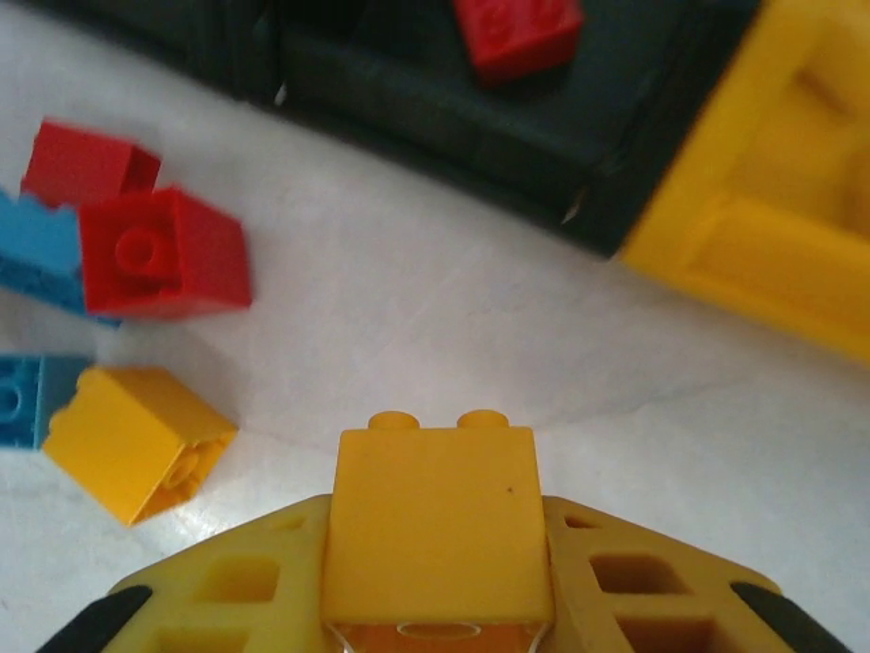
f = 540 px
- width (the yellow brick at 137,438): 2.0 inches.
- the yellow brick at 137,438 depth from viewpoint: 6.2 inches.
